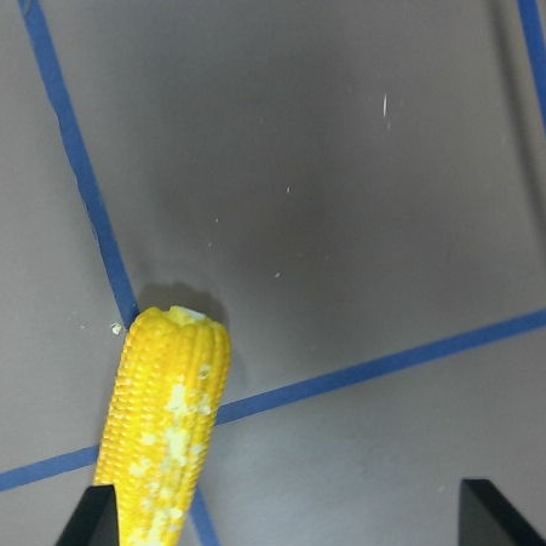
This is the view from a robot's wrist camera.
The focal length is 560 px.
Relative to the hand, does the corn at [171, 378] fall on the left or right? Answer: left
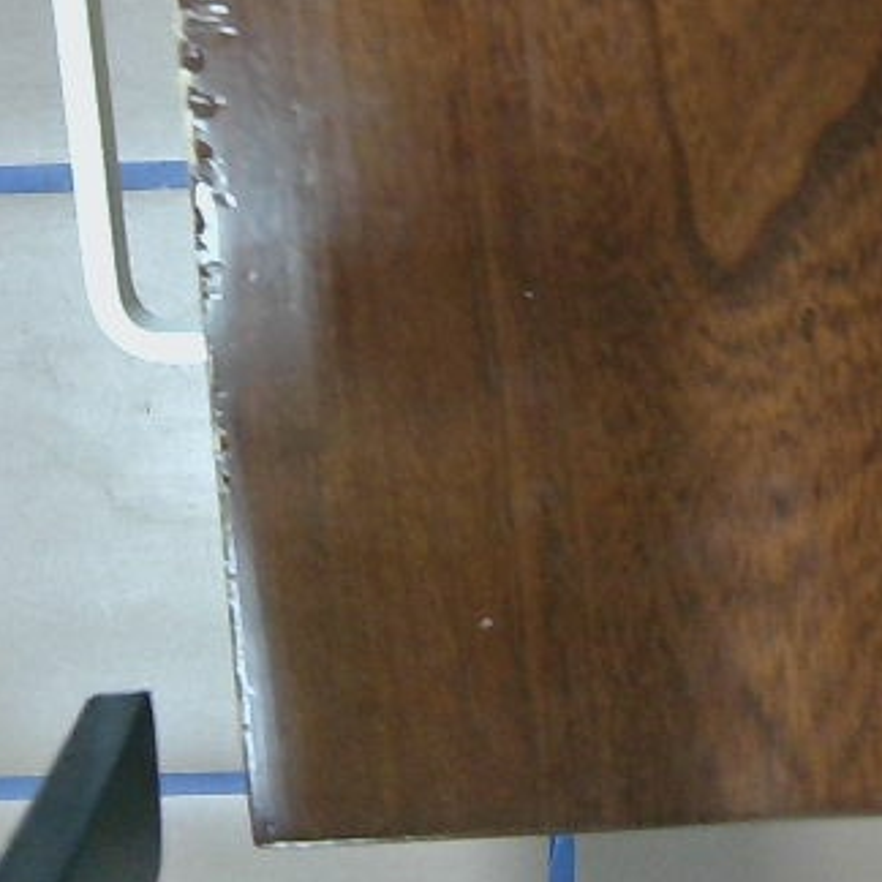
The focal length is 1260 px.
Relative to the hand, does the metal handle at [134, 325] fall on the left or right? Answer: left
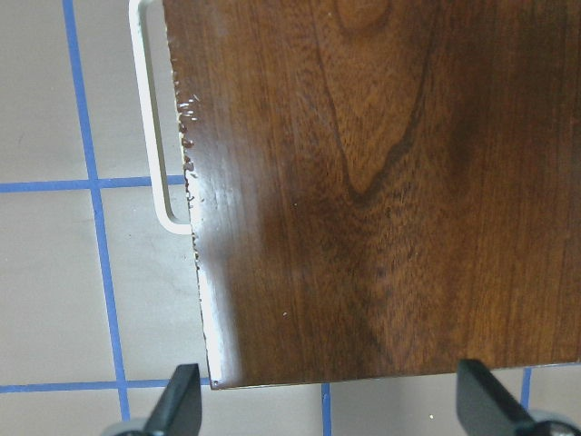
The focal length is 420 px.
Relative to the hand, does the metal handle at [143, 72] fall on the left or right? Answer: left
